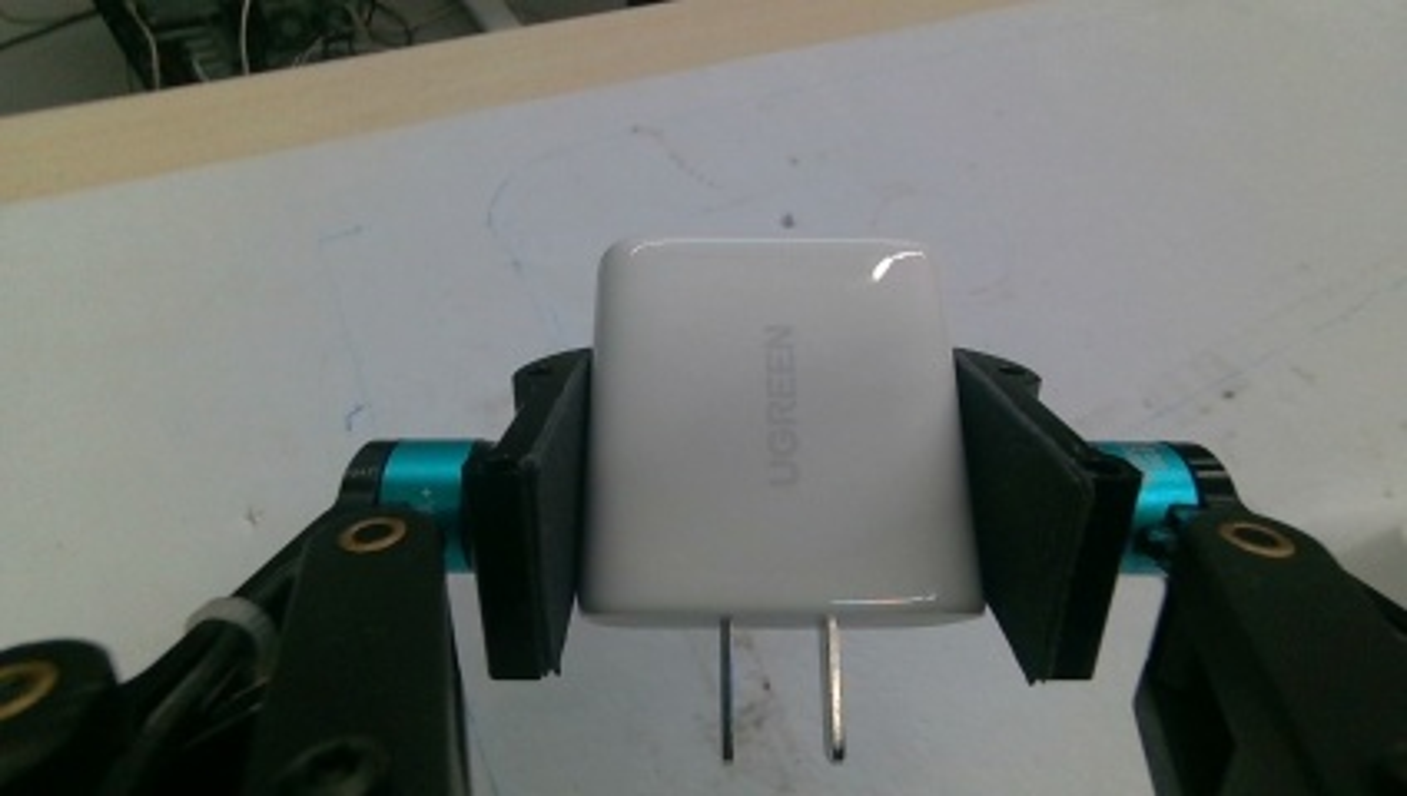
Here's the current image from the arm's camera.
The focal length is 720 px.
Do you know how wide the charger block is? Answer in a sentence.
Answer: It's about 0.048 m across.
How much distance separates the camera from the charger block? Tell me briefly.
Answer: Around 0.089 m.
